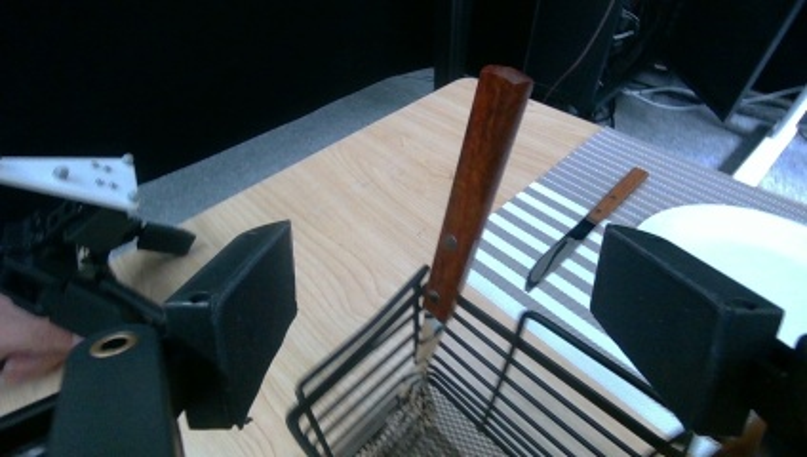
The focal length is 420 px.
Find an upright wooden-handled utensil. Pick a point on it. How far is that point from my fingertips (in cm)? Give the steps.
Where the fingertips would meet: at (435, 252), depth ≈ 11.2 cm
Upright wooden-handled utensil: at (474, 181), depth ≈ 13.8 cm
Forward = object depth − fingertip depth = 13.8 − 11.2 = 2.6 cm
Right of the fingertips ≈ 1.5 cm
Down from the fingertips ≈ -2.2 cm
Straight-line distance = √(forward² + right² + down²) = √(2.6² + 1.5² + (-2.2)²) = 3.7 cm
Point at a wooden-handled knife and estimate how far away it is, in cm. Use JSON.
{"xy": [587, 225], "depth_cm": 37.4}
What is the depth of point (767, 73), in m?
1.556
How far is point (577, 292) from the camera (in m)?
0.326
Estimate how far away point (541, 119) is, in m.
0.515
